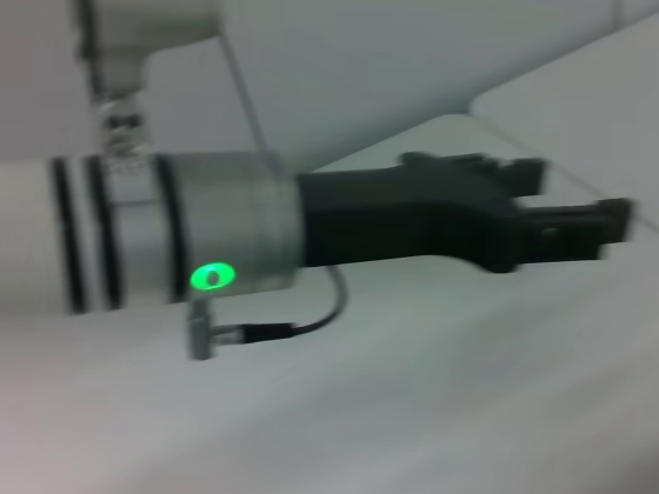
How far apart, point to point, are the spot at pixel <484, 452> and the spot at pixel <285, 316>? Measure in cm. No need to be exact. Just the number.
18
Estimate how far from the lens the spot at pixel <587, 444> is. Measure in cm. No need to be exact. Just the number.
38
How much further away from here is the spot at pixel <596, 64> than the spot at pixel <653, 319>? Measure in cm. No need to be exact. Just the number.
25
